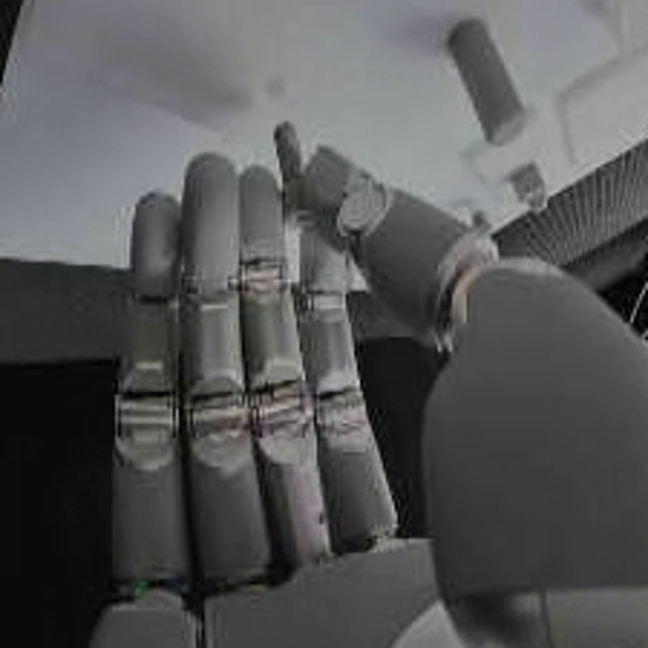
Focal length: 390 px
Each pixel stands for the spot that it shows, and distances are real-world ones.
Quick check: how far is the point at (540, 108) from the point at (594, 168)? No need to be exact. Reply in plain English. I'd say 6 inches.
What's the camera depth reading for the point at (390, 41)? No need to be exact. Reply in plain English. Somewhere near 5 inches.
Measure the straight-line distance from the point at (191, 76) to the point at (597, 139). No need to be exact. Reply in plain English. About 11 inches apart.
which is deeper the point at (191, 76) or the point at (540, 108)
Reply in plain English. The point at (540, 108) is deeper.
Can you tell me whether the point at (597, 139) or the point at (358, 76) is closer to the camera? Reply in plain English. The point at (358, 76) is closest.
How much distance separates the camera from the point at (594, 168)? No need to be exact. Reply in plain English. Close to 11 inches.
